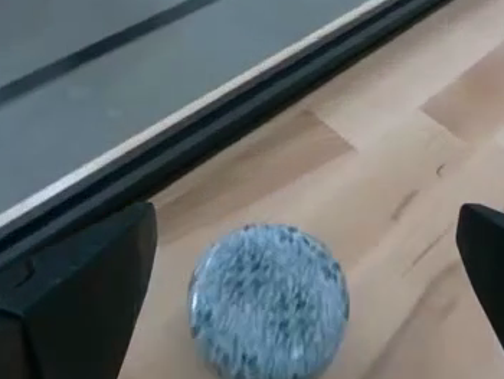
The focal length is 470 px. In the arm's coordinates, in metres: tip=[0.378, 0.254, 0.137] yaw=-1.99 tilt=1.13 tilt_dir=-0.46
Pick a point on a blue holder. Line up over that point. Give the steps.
Blue holder: at (268, 304)
Spot straight below the gripper: (283, 344)
Offset right in the picture: about -0.005 m
Offset up in the picture: about 0.013 m
Picture right, in the arm's axes = (cos(yaw), sin(yaw)) = (cos(-1.99), sin(-1.99)) = (-0.407, -0.913)
Picture up, in the arm's axes = (-sin(yaw), cos(yaw)) = (0.913, -0.407)
Move = offset right * picture right + offset up * picture up = -0.005 * (-0.407, -0.913) + 0.013 * (0.913, -0.407) = (0.014, -0.001) m
Goal = tip + move = (0.378, 0.254) + (0.014, -0.001) = (0.392, 0.253) m
Distance to move = sqrt(0.014^2 + (-0.001)^2) = 0.014 m
Lined up before the move (within 0.02 m)? 0.014 < 0.02, so yes
